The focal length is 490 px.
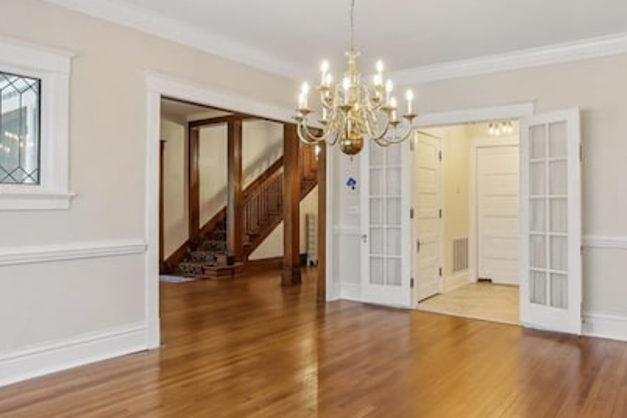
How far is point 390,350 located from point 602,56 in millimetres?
3505

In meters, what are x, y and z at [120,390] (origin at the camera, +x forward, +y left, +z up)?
(3.58, 1.30, -1.24)

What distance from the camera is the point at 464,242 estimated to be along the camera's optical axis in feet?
25.2

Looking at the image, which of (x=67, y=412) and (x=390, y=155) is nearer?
(x=67, y=412)

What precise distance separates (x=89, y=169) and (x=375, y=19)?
8.87 feet

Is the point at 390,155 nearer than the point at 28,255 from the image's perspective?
No

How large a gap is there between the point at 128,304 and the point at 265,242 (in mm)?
5590

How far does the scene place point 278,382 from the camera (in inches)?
143

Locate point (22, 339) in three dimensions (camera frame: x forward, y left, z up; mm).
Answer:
(3857, 2078, -940)

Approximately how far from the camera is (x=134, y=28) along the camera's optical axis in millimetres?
4418

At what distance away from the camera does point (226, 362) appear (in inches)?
163

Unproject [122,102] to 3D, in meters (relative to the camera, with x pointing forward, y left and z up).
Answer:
(4.37, 1.59, 0.91)

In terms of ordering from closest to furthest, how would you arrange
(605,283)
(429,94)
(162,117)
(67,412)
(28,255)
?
(67,412) → (28,255) → (605,283) → (429,94) → (162,117)

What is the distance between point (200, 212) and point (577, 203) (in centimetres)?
728

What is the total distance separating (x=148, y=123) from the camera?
454 cm

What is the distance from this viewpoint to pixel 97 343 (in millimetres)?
4249

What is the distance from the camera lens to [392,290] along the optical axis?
20.2 ft

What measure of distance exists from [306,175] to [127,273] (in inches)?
241

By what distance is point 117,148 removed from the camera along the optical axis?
4.36 metres

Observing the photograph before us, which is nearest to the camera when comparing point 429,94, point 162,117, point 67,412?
point 67,412

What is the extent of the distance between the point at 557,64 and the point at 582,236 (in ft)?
5.87

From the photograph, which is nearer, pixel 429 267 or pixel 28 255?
pixel 28 255

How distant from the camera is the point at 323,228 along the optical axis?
6584 mm
